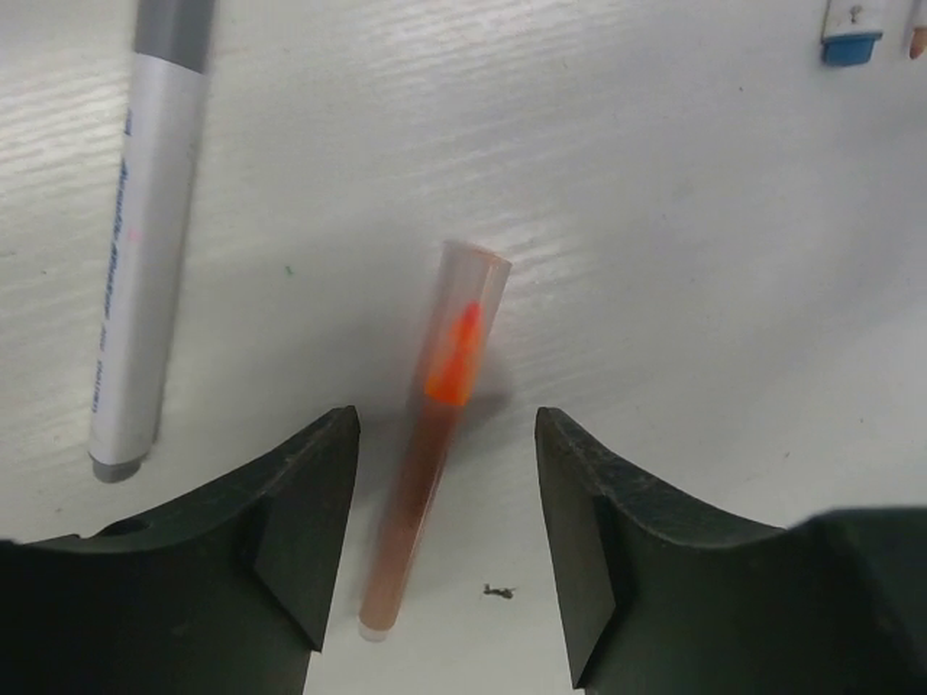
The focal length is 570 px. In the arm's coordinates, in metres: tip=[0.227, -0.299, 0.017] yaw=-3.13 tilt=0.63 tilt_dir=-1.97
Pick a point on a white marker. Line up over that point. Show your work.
White marker: at (171, 28)
Spot straight below the gripper: (438, 406)
Error right in the picture ≈ -0.052 m
Error up in the picture ≈ 0.088 m
Picture right, in the arm's axes = (cos(yaw), sin(yaw)) = (cos(-3.13), sin(-3.13)) = (-1.000, -0.012)
Picture up, in the arm's axes = (-sin(yaw), cos(yaw)) = (0.012, -1.000)
Move = error right × picture right + error up × picture up = -0.052 × (-1.000, -0.012) + 0.088 × (0.012, -1.000) = (0.053, -0.087) m
Target = tip + move = (0.227, -0.299) + (0.053, -0.087) = (0.280, -0.386) m
Length of the move = √(0.053² + (-0.087)²) = 0.102 m
Lined up already (within 0.02 m)? 0.102 ≥ 0.02, so no
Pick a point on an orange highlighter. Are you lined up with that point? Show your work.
Orange highlighter: at (474, 274)
Spot straight below the gripper: (438, 406)
Error right in the picture ≈ 0.009 m
Error up in the picture ≈ 0.037 m
Picture right, in the arm's axes = (cos(yaw), sin(yaw)) = (cos(-3.13), sin(-3.13)) = (-1.000, -0.012)
Picture up, in the arm's axes = (-sin(yaw), cos(yaw)) = (0.012, -1.000)
Move = error right × picture right + error up × picture up = 0.009 × (-1.000, -0.012) + 0.037 × (0.012, -1.000) = (-0.009, -0.037) m
Target = tip + move = (0.227, -0.299) + (-0.009, -0.037) = (0.218, -0.336) m
Length of the move = √((-0.009)² + (-0.037)²) = 0.038 m
Lined up (within 0.02 m)? 0.038 ≥ 0.02, so no
